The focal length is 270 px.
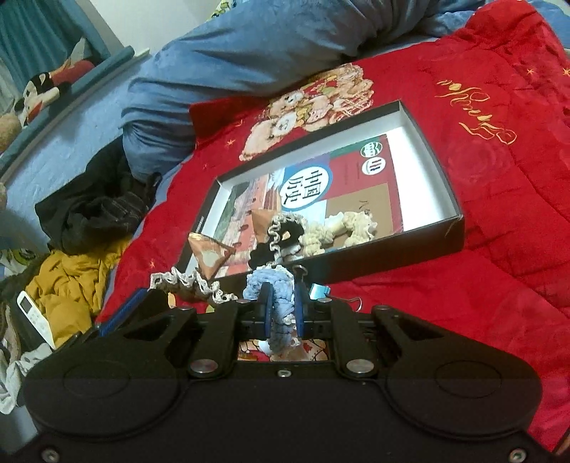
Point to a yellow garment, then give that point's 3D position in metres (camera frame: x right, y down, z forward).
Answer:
(68,285), at (-0.514, 0.143, 0.465)

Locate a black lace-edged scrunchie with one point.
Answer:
(281, 231)

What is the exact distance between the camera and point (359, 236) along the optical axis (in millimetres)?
218

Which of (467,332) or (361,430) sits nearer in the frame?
(361,430)

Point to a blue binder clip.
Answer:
(319, 290)

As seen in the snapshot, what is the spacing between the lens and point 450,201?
18.6 cm

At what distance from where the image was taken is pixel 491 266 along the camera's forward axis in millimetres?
156

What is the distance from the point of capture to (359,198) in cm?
27.5

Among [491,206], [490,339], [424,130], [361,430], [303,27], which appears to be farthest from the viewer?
[303,27]

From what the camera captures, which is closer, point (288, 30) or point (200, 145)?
point (288, 30)

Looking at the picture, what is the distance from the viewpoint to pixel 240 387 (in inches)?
1.92

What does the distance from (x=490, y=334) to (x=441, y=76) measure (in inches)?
15.98

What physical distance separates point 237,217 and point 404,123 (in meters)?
0.269

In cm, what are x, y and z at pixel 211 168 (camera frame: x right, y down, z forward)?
(-16.2, -12.6, 56.7)

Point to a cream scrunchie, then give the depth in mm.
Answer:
[343,227], 245 mm

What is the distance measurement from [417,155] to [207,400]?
30.3cm

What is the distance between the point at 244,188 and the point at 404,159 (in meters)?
0.250

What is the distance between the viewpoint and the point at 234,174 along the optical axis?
1.411ft

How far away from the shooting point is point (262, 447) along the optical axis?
3.4cm

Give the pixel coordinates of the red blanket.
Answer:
[498,231]

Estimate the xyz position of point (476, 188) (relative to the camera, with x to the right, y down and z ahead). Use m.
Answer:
(0.179, -0.034, 0.199)

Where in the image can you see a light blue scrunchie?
[270,278]

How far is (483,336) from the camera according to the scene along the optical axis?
13.1cm
